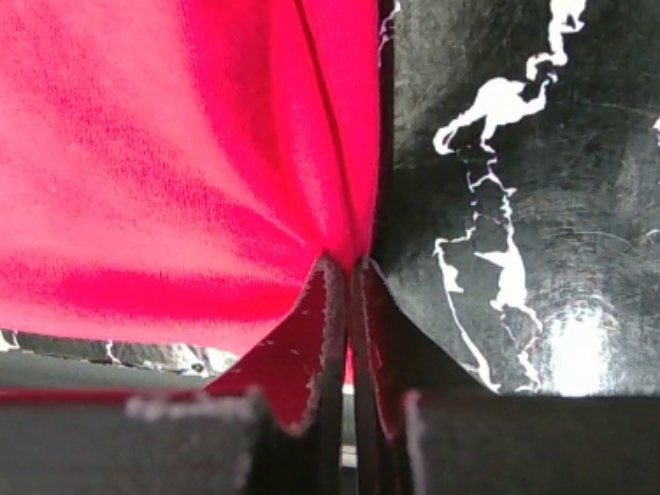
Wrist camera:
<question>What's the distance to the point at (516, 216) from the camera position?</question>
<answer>135 mm</answer>
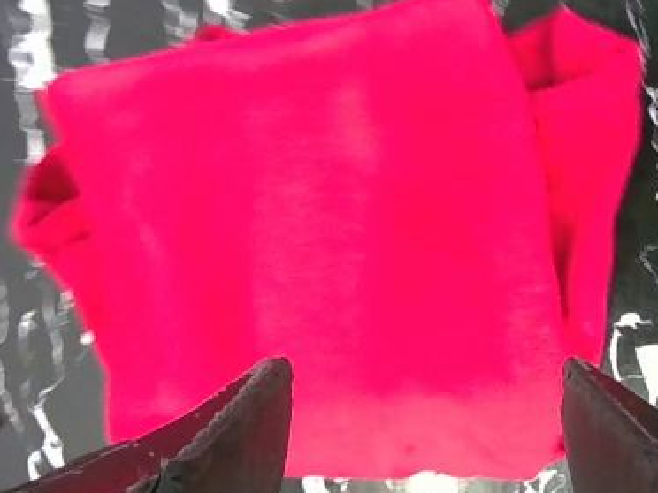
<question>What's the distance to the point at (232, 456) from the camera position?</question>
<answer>108 mm</answer>
